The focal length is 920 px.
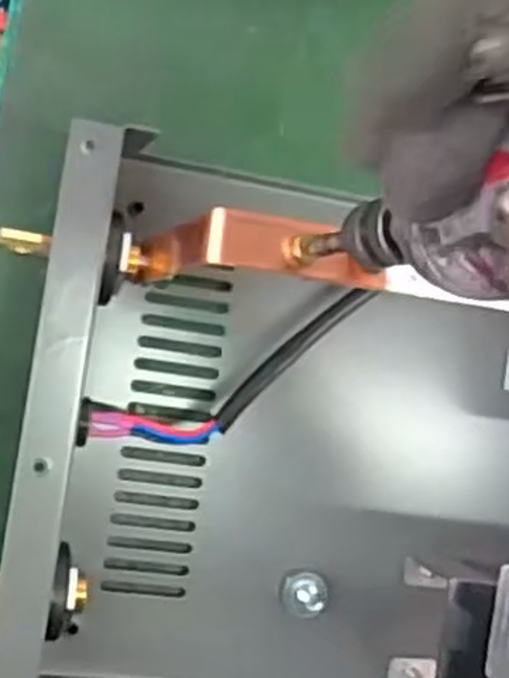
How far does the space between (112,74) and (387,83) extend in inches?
10.41

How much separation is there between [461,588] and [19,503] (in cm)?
19.9

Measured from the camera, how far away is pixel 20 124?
0.39 metres

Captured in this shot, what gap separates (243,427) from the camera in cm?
63.2

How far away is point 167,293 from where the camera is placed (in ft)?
1.35

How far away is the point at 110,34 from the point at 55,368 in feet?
0.53

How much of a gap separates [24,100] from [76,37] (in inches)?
1.44

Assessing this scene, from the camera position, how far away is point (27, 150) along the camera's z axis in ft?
1.29

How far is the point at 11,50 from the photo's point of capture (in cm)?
38.9

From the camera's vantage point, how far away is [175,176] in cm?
40.5

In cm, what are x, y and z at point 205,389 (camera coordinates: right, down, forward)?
(-2.3, 2.3, 42.2)

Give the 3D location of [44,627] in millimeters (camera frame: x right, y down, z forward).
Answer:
(-79, 108, 338)

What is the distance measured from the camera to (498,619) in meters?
0.38

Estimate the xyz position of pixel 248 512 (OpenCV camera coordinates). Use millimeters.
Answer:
(-5, 121, 648)

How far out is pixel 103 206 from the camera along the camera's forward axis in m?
0.34

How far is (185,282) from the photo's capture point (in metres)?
0.42

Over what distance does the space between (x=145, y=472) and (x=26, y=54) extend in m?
0.19
